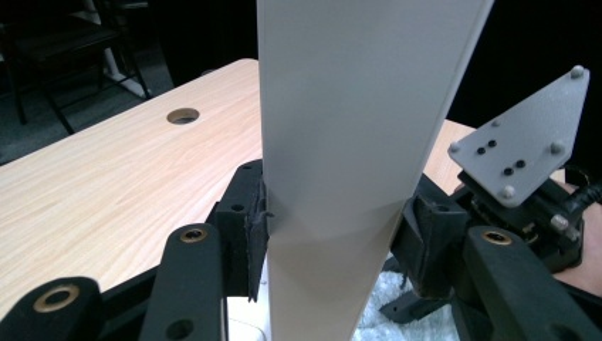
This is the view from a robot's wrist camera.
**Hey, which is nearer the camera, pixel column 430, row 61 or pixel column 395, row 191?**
pixel column 430, row 61

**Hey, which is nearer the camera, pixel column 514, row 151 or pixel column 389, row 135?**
pixel column 389, row 135

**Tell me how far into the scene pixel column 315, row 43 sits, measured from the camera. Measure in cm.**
6.3

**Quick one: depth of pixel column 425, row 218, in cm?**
7.9

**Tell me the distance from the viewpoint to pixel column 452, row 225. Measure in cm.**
7.5

